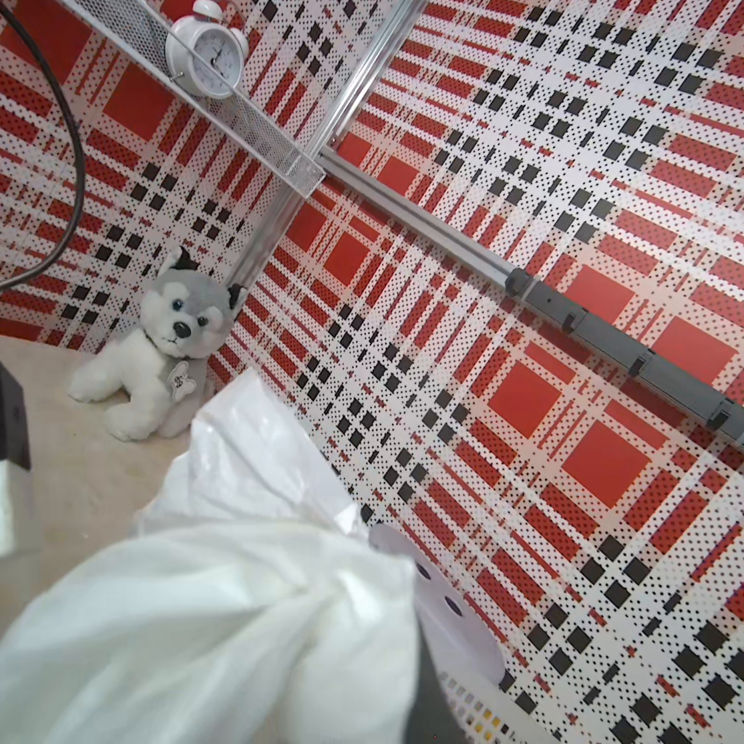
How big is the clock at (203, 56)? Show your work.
Physical size ≈ 8.7 cm
Edges: (179, 83), (231, 28)
Apparent size = √((231 - 179)² + (83 - 28)²) = 76 px
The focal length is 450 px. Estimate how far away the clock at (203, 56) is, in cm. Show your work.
Depth = focal length · physical size / apparent size = 450 · 8.7 / 76 = 51.5 cm
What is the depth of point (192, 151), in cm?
69.0
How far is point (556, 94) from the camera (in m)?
0.636
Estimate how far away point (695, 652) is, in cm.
46.4
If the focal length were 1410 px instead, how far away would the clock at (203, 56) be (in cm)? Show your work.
Depth = focal length · physical size / apparent size = 1410 · 8.7 / 76 = 161.4 cm
